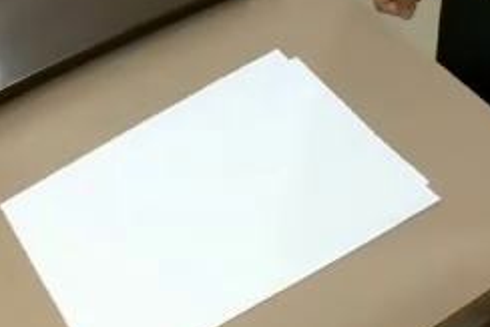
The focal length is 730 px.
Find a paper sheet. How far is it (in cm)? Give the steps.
Pixel: (252, 185)
Endpoints: (52, 295), (362, 122)
Apparent size = √((362 - 52)² + (295 - 122)²) = 355 px
Actual size ≈ 29.4 cm
Depth = focal length · actual size / apparent size = 730 · 29.4 / 355 = 60.5 cm
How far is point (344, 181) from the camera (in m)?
0.572
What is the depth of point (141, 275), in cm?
54.8
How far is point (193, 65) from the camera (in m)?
0.678
